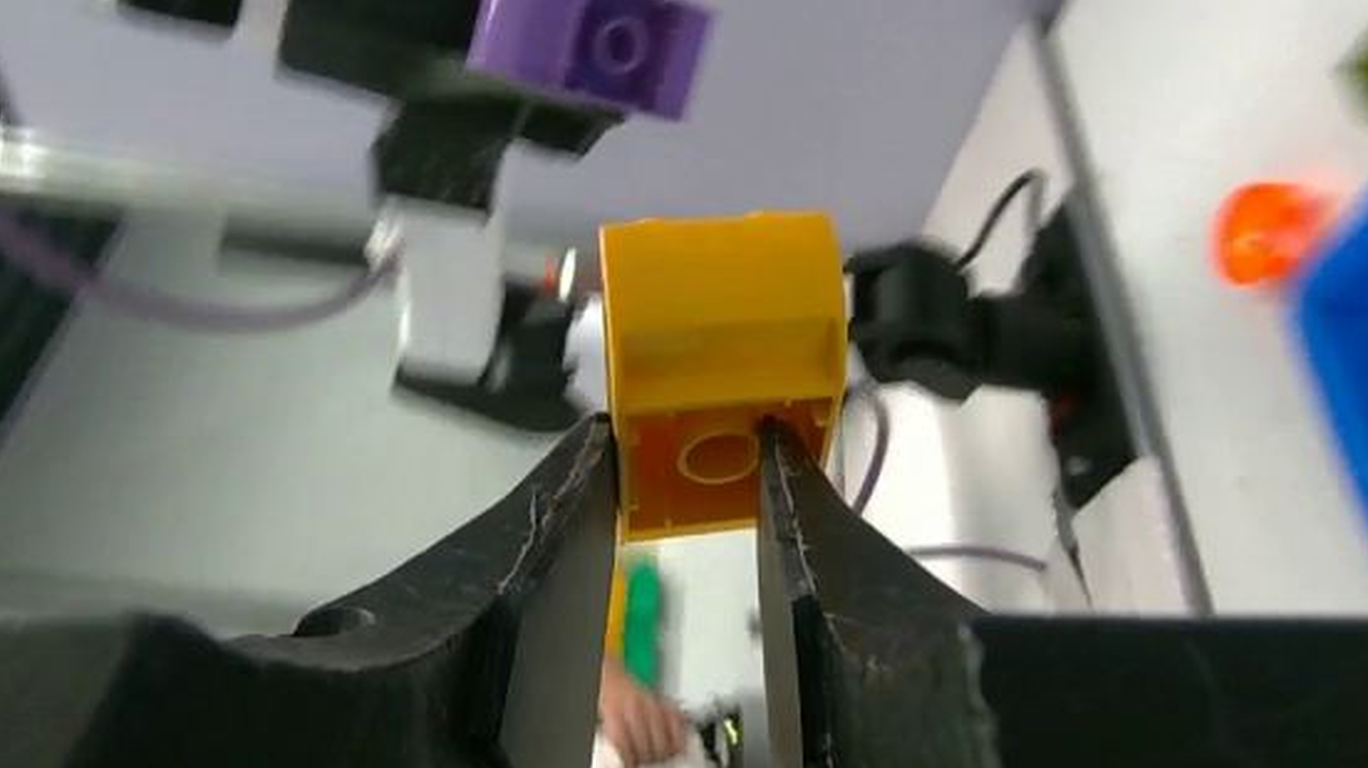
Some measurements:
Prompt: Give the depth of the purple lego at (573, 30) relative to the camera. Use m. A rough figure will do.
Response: 0.24 m

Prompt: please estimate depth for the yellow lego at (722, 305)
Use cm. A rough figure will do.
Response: 13 cm

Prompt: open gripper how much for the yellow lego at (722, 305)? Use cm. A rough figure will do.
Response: 3 cm

